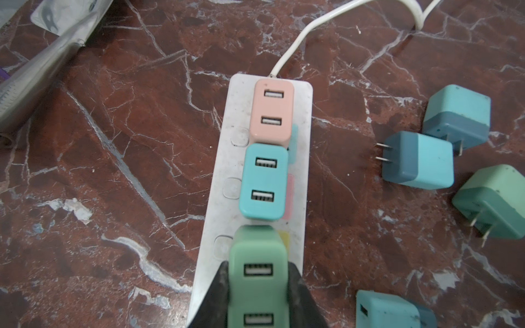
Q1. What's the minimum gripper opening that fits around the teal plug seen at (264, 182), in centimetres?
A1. Roughly 2.5 cm.

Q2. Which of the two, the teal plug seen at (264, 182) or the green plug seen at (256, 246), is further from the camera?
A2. My answer is the teal plug.

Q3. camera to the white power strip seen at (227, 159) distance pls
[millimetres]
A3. It's roughly 155 mm from the lens.

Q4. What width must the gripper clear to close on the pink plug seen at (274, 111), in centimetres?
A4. Roughly 2.5 cm.

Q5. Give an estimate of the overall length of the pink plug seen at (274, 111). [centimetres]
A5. Roughly 4.1 cm.

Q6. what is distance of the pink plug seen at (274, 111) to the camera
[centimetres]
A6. Roughly 11.4 cm from the viewpoint.

